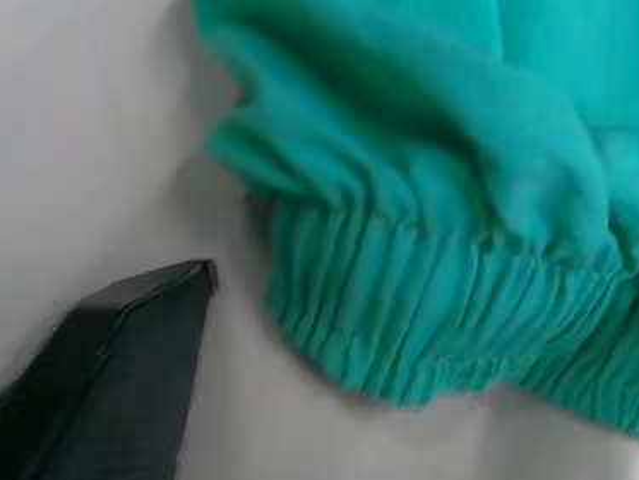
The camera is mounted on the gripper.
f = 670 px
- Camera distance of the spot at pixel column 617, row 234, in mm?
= 83
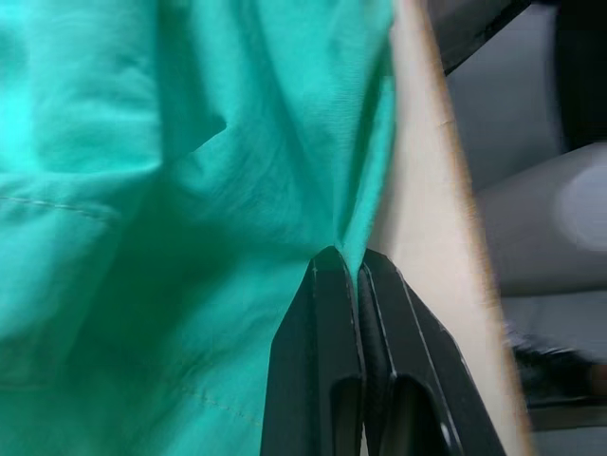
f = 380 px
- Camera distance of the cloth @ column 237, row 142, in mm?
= 89
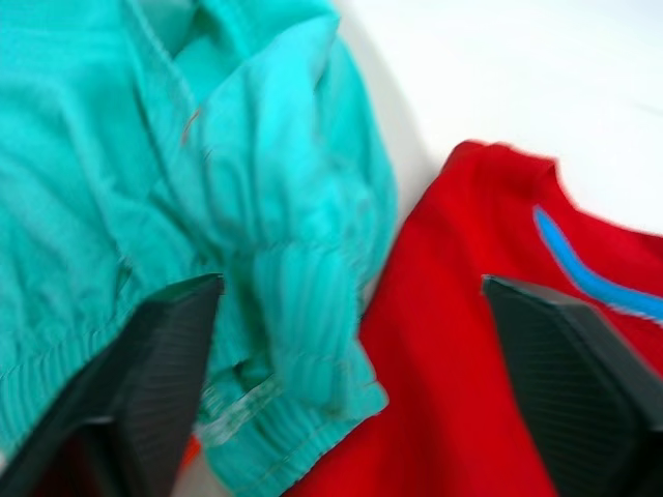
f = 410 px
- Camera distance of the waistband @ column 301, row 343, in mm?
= 100
